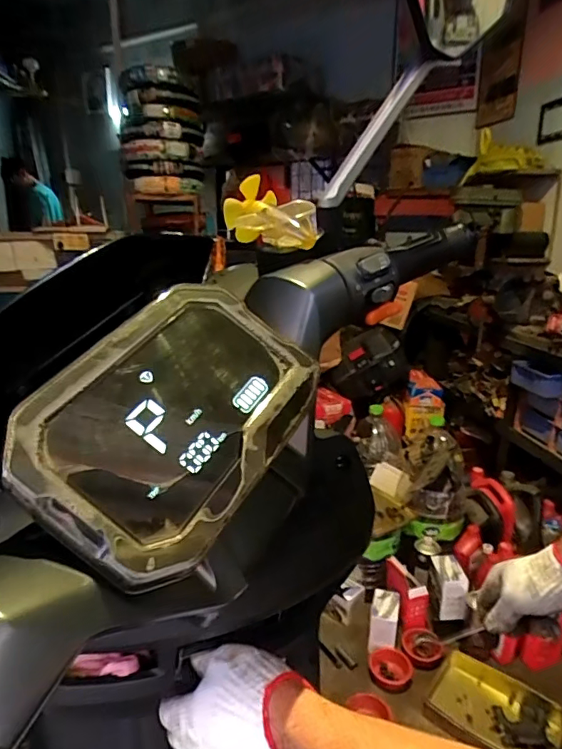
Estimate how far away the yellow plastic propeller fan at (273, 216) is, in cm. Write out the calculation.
Endpoints: (222, 212), (316, 212)
Physical size ≈ 7.2 cm
Size in pixels = 316 − 222 = 94 px
Focal length ≈ 500 px
Depth = focal length × physical size / size in pixels = 500 × 7.2 / 94 = 38.3 cm
